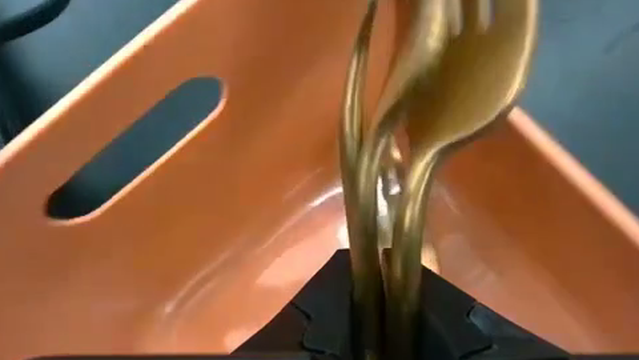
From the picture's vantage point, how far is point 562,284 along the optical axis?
12.5 cm

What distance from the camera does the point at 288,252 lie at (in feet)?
0.478

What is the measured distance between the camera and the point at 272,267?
146mm

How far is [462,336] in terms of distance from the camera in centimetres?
6.2

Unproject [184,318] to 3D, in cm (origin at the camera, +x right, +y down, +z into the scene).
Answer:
(-4.6, 4.7, 14.7)

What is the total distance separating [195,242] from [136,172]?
4.2 cm

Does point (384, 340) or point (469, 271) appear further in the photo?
point (469, 271)

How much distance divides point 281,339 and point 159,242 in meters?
0.087

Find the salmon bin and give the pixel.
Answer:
(167,203)

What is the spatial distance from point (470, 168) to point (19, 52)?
0.637ft

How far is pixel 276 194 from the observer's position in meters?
0.148

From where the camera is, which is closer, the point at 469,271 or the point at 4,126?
the point at 469,271

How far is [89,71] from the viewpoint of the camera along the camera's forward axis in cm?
18.1

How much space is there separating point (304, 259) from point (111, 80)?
0.080 m

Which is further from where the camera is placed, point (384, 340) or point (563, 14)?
point (563, 14)

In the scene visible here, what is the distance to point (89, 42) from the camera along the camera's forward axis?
18.5 centimetres

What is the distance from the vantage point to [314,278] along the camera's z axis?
86 millimetres

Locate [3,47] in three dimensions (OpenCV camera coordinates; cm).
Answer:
(-13.9, -5.8, 19.2)
